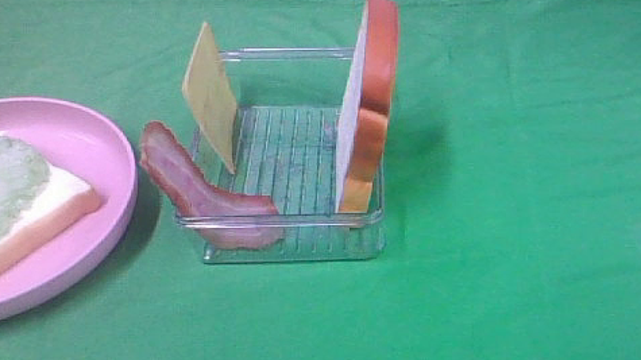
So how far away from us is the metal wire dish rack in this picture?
57.9 cm from the camera.
